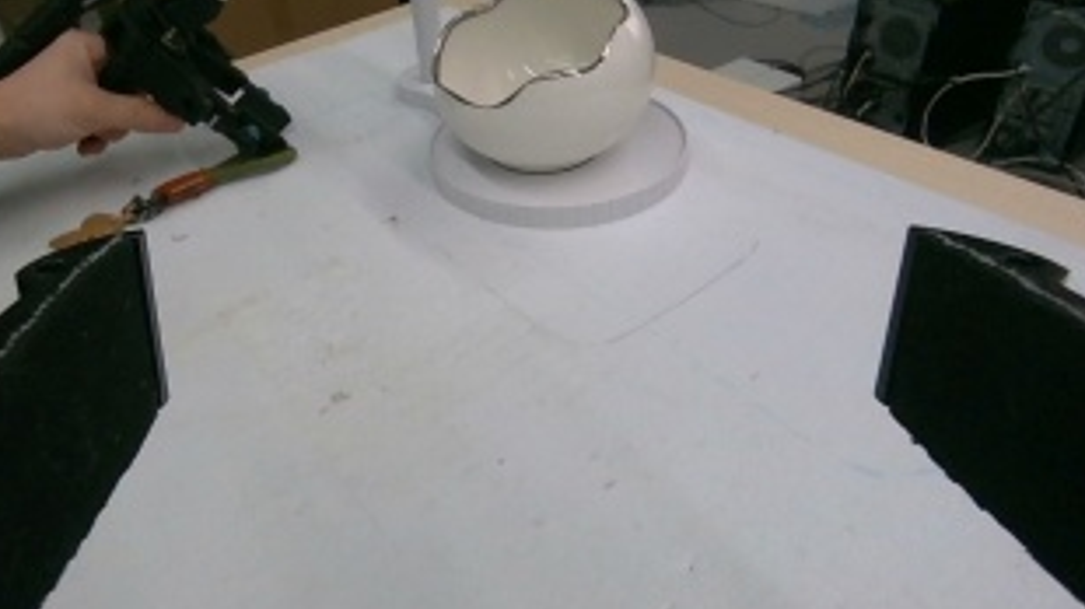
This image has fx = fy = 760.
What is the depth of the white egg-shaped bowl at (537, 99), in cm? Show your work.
Physical size: about 12.4 cm
Opposite edges: (453, 130), (642, 17)
Size in the image = sqrt((642 - 453)^2 + (130 - 17)^2) = 220 px
Depth = focal length * physical size / size in the image = 760 * 12.4 / 220 = 42.8 cm
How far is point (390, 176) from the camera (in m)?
0.514
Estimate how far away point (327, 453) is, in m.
0.327
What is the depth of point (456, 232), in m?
0.452
